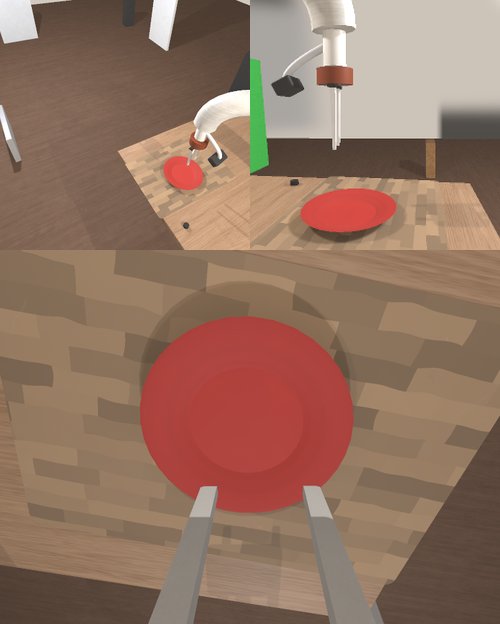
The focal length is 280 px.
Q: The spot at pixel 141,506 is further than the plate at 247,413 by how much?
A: 2.2 in
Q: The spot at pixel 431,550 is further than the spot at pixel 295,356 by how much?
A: 38.7 in
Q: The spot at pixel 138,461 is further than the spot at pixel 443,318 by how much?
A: 2.6 in
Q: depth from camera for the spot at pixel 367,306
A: 7.9 in
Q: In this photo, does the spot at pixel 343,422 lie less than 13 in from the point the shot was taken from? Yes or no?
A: Yes
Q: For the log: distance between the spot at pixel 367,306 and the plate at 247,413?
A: 4.7 in
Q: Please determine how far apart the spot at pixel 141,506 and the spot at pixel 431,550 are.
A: 52.1 in
